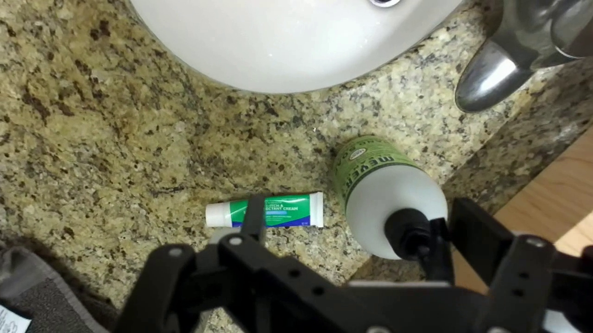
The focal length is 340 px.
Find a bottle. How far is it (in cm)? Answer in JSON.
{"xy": [393, 199], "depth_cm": 20.4}
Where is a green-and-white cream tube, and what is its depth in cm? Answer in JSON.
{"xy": [289, 211], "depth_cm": 33.7}
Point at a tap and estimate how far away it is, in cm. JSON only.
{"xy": [491, 76], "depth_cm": 30.2}
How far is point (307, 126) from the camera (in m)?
0.323
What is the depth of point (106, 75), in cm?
30.9
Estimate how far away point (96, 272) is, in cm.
37.4
